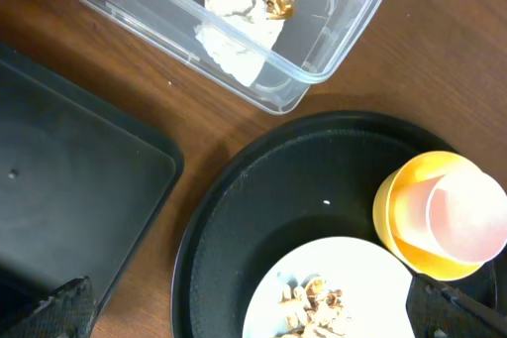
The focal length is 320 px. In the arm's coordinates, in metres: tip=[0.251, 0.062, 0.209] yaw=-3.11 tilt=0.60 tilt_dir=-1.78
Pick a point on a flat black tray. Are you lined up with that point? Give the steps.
Flat black tray: at (36, 178)
Spot straight below the gripper: (216, 242)
Gap right in the image ≈ -0.165 m
Gap up in the image ≈ 0.057 m
Image right, in the arm's axes = (cos(yaw), sin(yaw)) = (cos(-3.11), sin(-3.11)) = (-1.000, -0.032)
Image up, in the arm's axes = (-sin(yaw), cos(yaw)) = (0.032, -1.000)
Move = gap right × image right + gap up × image up = -0.165 × (-1.000, -0.032) + 0.057 × (0.032, -1.000) = (0.167, -0.052) m
New position = tip + move = (0.251, 0.062) + (0.167, -0.052) = (0.418, 0.010) m
Distance to move = √(0.167² + (-0.052)²) = 0.175 m
Lined up (within 0.02 m)? 0.175 ≥ 0.02, so no
